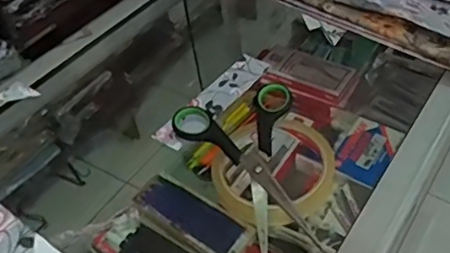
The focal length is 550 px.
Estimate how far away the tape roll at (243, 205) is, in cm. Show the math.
Edges: (211, 172), (336, 172)
True span: about 9.6 cm
Span in the image = 336 - 211 = 125 px
Distance = focal length * true span / span in the image = 550 * 9.6 / 125 = 42.2 cm
